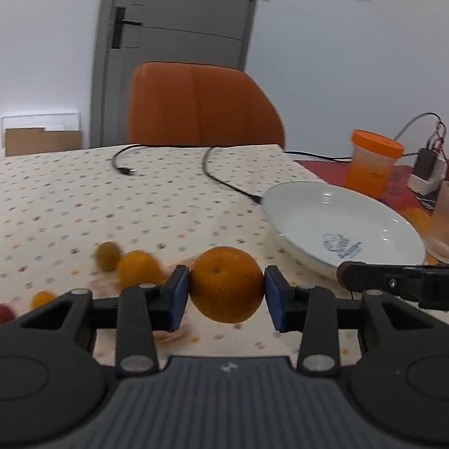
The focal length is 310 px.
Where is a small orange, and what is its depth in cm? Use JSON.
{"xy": [225, 277], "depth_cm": 13.8}
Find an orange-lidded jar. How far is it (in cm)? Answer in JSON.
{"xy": [376, 152], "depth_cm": 48.8}
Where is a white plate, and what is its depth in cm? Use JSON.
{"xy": [327, 226], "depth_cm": 39.2}
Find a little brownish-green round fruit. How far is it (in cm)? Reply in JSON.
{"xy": [107, 254], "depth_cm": 25.6}
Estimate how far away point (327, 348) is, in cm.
6.5
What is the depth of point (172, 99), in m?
0.671
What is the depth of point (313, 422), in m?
0.042
